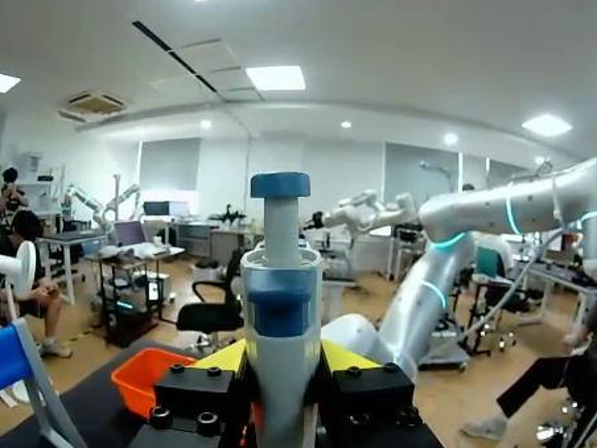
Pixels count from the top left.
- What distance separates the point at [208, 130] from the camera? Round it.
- It's about 184 in away.
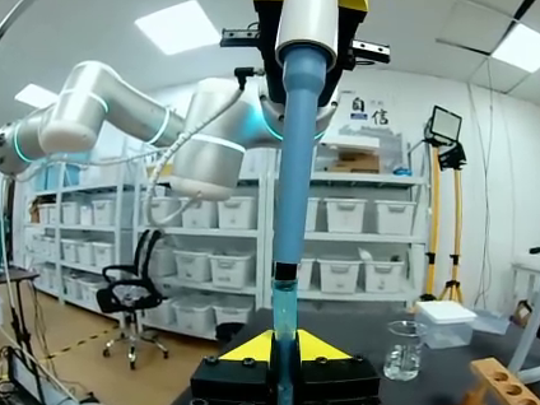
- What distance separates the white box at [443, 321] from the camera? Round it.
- It's about 15 in away.
